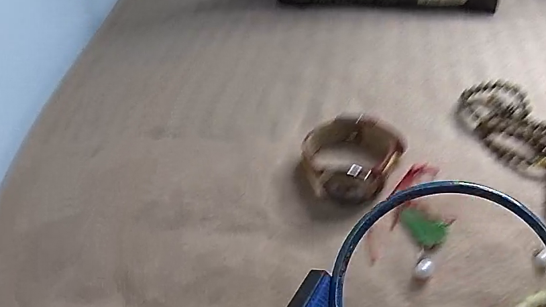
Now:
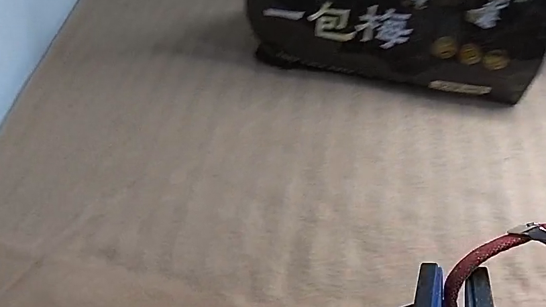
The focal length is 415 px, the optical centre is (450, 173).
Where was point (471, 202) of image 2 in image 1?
[454, 70]
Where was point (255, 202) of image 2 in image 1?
[278, 84]
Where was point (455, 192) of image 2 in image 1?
[441, 64]
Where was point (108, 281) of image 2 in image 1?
[153, 150]
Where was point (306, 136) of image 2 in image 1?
[319, 42]
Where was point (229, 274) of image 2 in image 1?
[254, 129]
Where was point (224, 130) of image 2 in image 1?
[254, 46]
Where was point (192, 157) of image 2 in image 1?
[229, 65]
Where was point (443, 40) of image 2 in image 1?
out of view
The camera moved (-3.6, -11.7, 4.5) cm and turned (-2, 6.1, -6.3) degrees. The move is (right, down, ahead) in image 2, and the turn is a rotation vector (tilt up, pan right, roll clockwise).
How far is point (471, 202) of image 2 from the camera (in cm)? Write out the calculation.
Match in image 1: (454, 70)
Lens distortion: small
Corrected for the turn = (454, 70) rotated by (2, -6.1, 6.3) degrees = (422, 53)
Shift in y = 53 - 202 = -149 px
Pixels from centre = 53 - 173 = -120 px
Depth = (focal length * move down - pixels from centre * move ahead) / shift = (415 * (-11.7) - (-120) * 4.5) / (-149) = (-4855.5 - (-540)) / (-149) = -4315.5 / (-149) = 29.0 cm
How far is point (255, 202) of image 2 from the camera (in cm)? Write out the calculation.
Match in image 1: (278, 84)
Lens distortion: too large to triangulate
Depth by eye: about 24.3 cm
